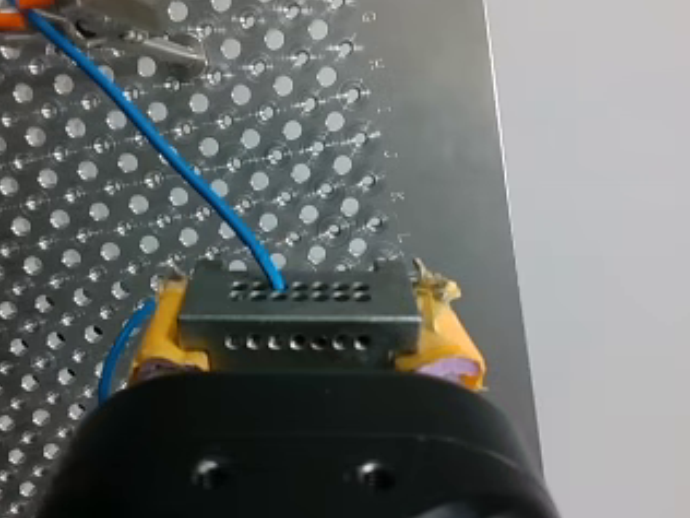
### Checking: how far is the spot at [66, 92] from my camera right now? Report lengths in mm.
~300 mm

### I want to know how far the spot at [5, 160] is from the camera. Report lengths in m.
~0.307 m

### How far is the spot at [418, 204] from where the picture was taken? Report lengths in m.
~0.314 m

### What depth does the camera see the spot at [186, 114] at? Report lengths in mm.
~303 mm

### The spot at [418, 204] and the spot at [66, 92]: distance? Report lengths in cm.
~17.4 cm

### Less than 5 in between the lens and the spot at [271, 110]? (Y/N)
N

